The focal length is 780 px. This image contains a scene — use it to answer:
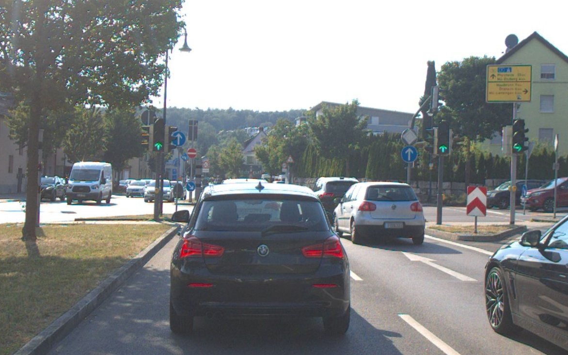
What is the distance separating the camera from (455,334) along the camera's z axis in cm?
793

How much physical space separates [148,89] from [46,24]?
2.55 m

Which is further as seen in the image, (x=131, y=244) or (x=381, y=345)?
(x=131, y=244)

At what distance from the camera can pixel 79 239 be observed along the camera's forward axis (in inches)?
698

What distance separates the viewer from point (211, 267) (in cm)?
689

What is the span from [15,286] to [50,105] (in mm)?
5537

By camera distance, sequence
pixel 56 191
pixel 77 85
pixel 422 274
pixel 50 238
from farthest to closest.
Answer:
1. pixel 56 191
2. pixel 50 238
3. pixel 77 85
4. pixel 422 274

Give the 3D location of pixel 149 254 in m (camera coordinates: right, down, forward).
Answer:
(-2.53, 1.38, 14.67)

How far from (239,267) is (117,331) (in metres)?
1.60

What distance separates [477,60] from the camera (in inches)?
2142

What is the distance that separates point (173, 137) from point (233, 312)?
986 inches

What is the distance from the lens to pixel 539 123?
227ft

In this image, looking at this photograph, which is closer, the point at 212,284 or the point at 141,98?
the point at 212,284

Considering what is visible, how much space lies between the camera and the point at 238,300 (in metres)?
6.71

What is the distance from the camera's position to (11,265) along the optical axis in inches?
475

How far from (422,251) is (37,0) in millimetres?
9185

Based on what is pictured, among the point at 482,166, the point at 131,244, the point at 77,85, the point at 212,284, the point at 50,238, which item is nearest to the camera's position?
the point at 212,284

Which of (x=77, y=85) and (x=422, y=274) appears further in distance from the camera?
(x=77, y=85)

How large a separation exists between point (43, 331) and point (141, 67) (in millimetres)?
8919

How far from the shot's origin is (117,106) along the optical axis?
16.1 metres

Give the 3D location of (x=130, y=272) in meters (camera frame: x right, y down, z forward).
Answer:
(-2.33, 1.36, 11.73)

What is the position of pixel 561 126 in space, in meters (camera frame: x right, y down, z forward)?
(23.90, -4.21, 68.83)

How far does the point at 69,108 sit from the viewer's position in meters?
16.6
